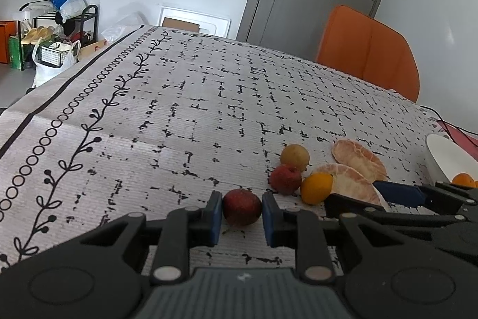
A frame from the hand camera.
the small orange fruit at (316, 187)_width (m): 0.024
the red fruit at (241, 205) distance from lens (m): 0.139
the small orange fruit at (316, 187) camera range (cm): 18.6
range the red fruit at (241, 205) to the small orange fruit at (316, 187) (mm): 73
